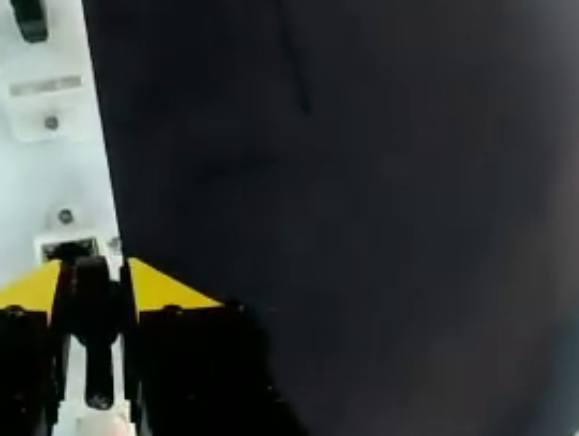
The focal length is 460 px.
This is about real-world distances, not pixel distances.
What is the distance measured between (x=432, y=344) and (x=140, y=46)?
7.74 inches

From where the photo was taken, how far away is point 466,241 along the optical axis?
226 millimetres

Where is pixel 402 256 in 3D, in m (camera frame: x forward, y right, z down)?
(0.206, 0.053, 0.019)

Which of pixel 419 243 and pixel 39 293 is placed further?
pixel 419 243

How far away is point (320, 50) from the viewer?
0.601 ft

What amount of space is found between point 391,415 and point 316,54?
176 mm

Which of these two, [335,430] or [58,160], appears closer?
[58,160]

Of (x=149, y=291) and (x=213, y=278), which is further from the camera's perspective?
(x=213, y=278)

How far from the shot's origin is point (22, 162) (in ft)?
0.429

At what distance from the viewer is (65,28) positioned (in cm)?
11.5

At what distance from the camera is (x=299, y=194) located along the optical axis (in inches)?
7.11

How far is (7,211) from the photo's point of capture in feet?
0.426

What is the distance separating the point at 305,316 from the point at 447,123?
113mm

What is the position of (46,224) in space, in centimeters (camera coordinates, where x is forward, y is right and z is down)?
(13.5, -7.9, 0.4)

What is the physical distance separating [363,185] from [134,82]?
10.4 centimetres

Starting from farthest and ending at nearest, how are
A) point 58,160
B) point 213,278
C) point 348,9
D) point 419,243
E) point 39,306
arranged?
point 419,243 > point 348,9 > point 213,278 > point 58,160 > point 39,306

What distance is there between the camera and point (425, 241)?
0.213 meters

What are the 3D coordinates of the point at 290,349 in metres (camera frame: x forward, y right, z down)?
(0.184, 0.004, 0.054)

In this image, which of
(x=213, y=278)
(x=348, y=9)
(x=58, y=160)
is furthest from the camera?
(x=348, y=9)

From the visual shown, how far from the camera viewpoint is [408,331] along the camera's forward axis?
0.697 feet

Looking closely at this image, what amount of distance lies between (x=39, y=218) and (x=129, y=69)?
0.205ft

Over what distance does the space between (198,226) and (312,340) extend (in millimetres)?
71

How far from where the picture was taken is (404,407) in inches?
8.58
